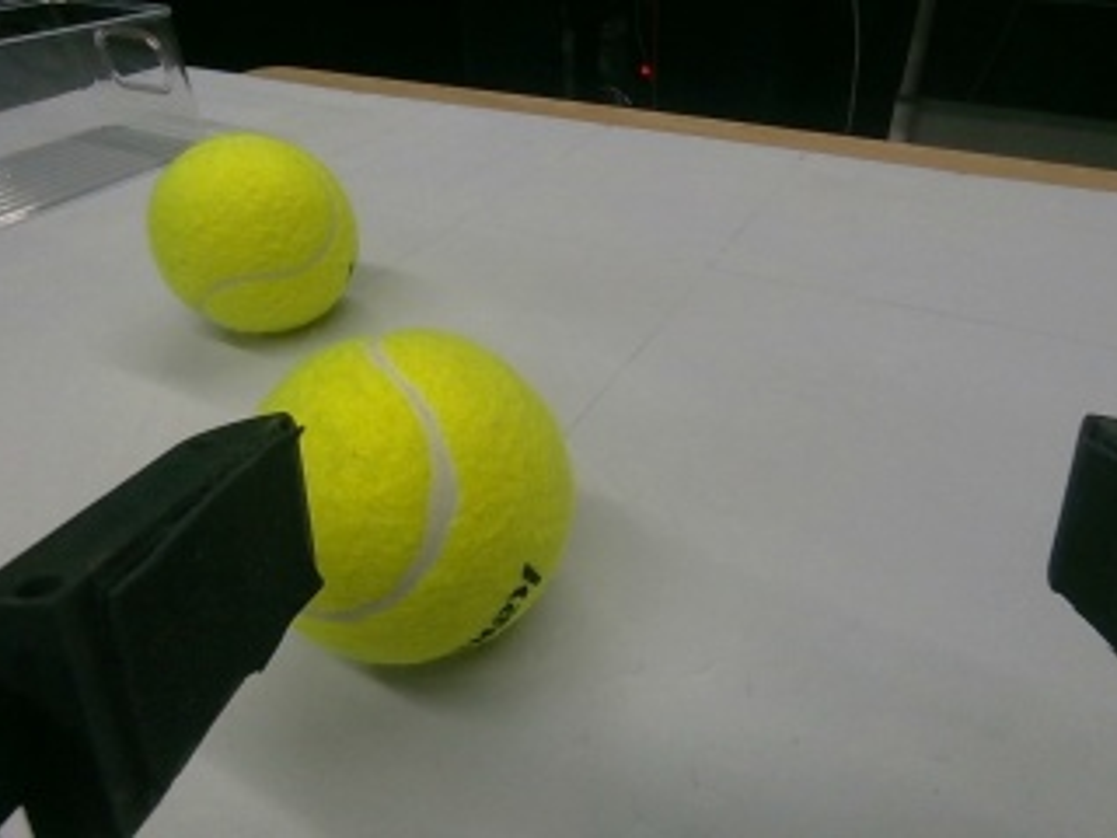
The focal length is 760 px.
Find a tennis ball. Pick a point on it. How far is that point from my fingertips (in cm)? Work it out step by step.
Where the fingertips would meet: pixel (676, 463), depth ~ 11.2 cm
Tennis ball: pixel (249, 221), depth ~ 23.1 cm
Forward = object depth - fingertip depth = 23.1 - 11.2 = 11.9 cm
Right of the fingertips ~ -12.1 cm
Down from the fingertips ~ -6.7 cm
Straight-line distance = sqrt(forward**2 + right**2 + down**2) = sqrt(11.9**2 + (-12.1)**2 + (-6.7)**2) = 18.2 cm
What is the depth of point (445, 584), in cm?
13.0
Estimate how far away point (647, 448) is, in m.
0.217
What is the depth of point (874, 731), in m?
0.149
